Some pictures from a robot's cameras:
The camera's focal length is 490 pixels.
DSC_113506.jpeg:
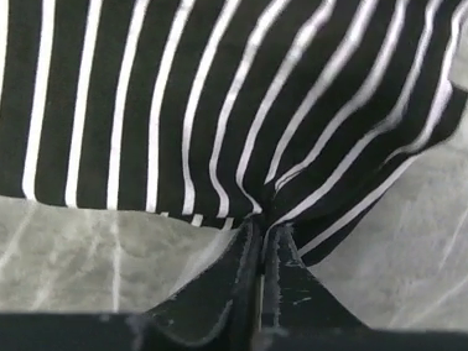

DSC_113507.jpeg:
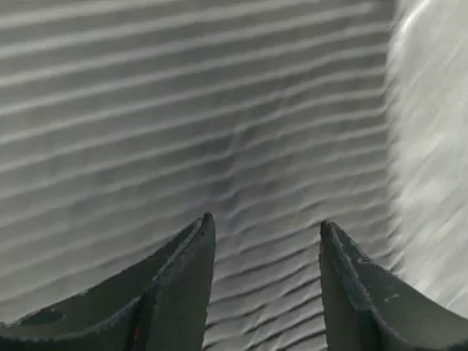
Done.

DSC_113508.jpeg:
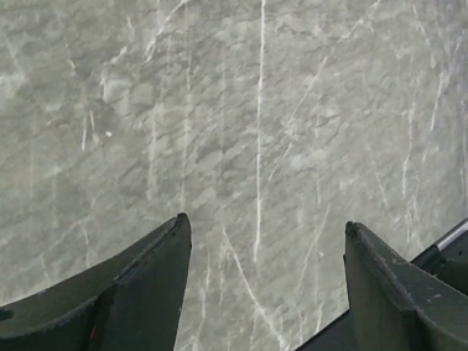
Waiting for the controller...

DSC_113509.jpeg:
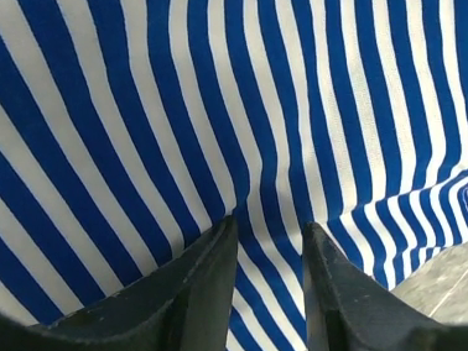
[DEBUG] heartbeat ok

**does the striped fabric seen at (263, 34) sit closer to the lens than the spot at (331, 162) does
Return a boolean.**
True

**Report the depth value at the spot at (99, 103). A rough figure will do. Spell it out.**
One hundred fourteen millimetres.

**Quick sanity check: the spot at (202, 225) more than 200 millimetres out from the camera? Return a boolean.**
False

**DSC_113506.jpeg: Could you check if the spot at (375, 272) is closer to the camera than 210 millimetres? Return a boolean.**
True

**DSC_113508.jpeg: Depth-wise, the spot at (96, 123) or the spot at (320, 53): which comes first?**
The spot at (96, 123).

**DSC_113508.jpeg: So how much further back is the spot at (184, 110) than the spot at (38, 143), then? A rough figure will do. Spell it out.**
Sixty-one millimetres.

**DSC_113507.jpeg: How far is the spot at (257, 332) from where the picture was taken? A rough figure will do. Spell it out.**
Two hundred thirty-seven millimetres.

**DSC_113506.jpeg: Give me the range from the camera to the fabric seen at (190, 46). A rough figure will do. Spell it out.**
One hundred thirty-seven millimetres.

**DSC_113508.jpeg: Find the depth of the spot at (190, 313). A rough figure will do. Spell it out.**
Four hundred fifteen millimetres.

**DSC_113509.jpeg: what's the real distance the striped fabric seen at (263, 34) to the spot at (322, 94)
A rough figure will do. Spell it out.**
Twenty-eight millimetres.

